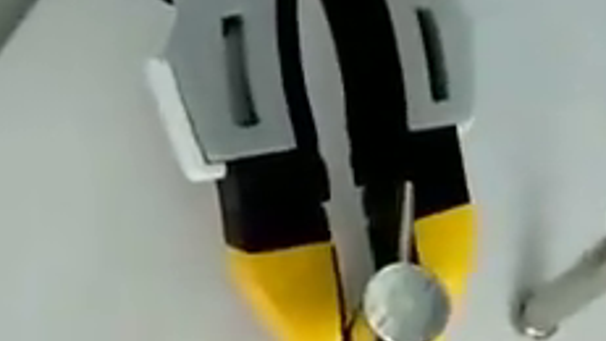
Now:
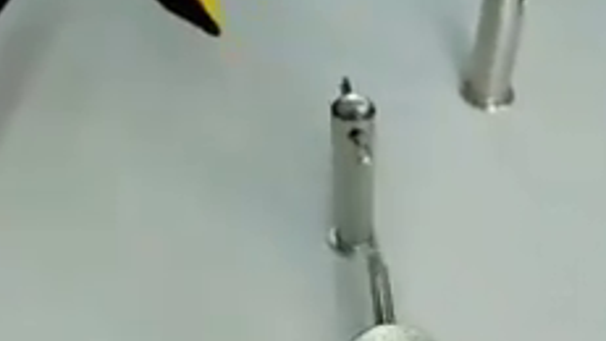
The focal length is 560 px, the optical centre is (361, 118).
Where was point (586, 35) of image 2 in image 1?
out of view
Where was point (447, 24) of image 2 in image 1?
out of view
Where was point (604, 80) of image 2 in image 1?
out of view
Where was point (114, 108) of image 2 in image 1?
hidden
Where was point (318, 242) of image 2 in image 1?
[495, 307]
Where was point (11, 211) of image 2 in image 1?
[150, 152]
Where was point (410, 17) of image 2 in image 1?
out of view
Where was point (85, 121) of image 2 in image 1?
hidden
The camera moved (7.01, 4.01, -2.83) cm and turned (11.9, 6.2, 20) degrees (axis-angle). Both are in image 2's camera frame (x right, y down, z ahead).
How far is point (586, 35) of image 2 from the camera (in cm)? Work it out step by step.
Match in image 1: out of view, so can't triangulate
Estimated depth ≈ 32.5 cm
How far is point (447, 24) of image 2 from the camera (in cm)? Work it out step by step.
Match in image 1: out of view, so can't triangulate
Estimated depth ≈ 32.7 cm
